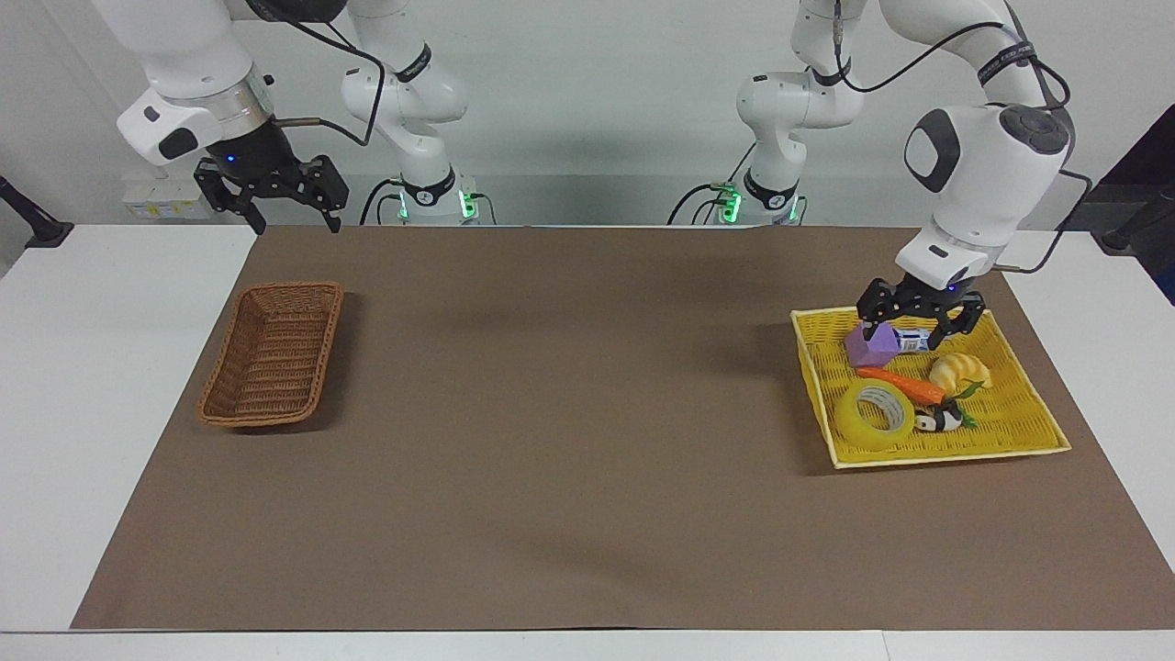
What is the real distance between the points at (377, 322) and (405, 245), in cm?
21.1
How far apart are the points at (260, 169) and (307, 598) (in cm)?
59.1
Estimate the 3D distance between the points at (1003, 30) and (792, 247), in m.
0.550
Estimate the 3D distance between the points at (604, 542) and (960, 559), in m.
0.532
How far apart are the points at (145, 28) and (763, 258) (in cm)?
104.7
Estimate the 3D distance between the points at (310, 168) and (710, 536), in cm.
73.2
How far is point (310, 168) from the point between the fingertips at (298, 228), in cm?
11.3
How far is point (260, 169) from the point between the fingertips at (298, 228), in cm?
13.2
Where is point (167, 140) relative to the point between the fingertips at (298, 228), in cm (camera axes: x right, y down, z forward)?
-1.4, -4.2, -19.9
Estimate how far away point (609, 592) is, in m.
0.796
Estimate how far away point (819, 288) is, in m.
1.143
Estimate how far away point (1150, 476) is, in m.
0.932
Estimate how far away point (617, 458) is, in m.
0.930
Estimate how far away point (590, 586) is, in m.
0.801
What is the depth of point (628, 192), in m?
1.966
